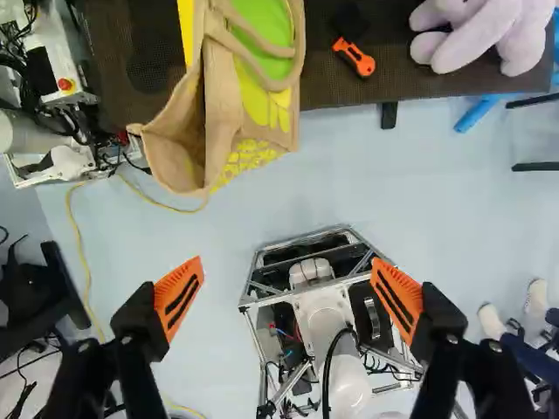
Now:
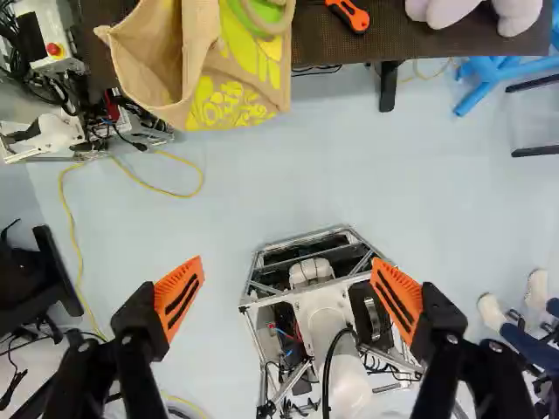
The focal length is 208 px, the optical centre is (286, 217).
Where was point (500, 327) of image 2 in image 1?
[500, 337]
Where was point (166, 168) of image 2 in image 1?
hidden
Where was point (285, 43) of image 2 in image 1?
[294, 92]
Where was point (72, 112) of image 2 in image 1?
[83, 141]
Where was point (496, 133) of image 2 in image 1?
[496, 148]
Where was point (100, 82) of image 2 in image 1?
[115, 124]
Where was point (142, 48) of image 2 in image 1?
[169, 130]
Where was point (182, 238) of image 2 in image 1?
[187, 252]
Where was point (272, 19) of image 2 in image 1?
[283, 73]
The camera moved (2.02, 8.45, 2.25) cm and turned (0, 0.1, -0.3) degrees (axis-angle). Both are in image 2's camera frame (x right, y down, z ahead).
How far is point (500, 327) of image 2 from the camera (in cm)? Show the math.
Match in image 1: (500, 337)
Lens distortion: too large to triangulate
Depth by eye ≈ 126.4 cm
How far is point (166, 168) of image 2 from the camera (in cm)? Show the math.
Match in image 1: hidden, so can't triangulate
Depth by eye ≈ 114.0 cm
